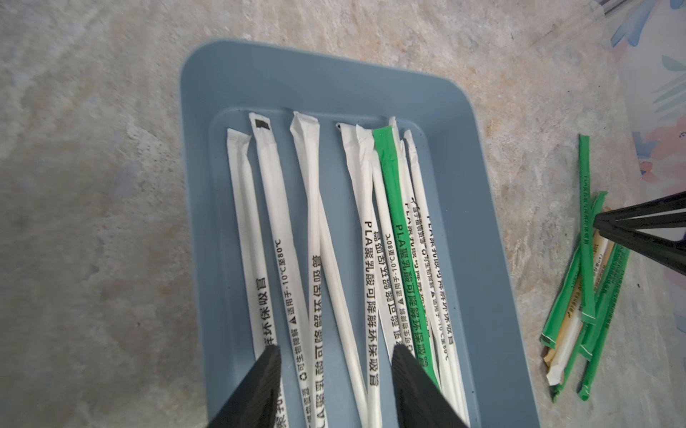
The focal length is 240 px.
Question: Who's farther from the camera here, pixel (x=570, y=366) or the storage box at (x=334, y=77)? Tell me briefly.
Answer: Pixel (x=570, y=366), I'd say.

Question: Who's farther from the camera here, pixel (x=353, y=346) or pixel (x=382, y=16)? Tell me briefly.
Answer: Pixel (x=382, y=16), I'd say.

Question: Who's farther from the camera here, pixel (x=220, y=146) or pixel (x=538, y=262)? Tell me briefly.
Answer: Pixel (x=538, y=262), I'd say.

